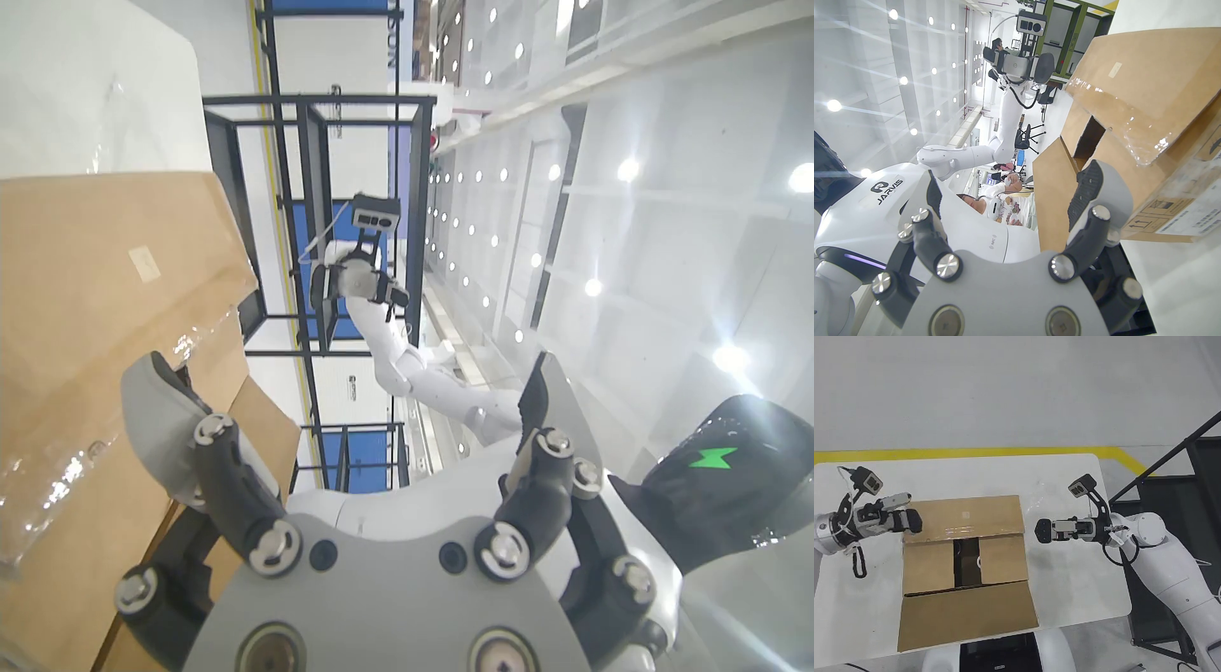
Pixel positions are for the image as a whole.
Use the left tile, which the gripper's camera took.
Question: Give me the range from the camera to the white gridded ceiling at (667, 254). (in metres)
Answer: 3.148

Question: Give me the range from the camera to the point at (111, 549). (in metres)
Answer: 0.160

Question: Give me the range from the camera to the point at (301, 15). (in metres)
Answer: 2.170

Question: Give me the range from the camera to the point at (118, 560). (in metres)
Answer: 0.165

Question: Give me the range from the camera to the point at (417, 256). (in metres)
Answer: 0.989

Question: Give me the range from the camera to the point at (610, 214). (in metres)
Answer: 3.706

